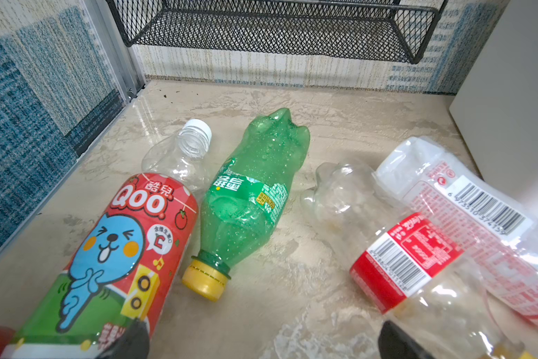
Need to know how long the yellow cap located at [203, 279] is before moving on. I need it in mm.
About 28 millimeters
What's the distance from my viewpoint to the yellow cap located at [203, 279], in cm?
About 15 centimeters
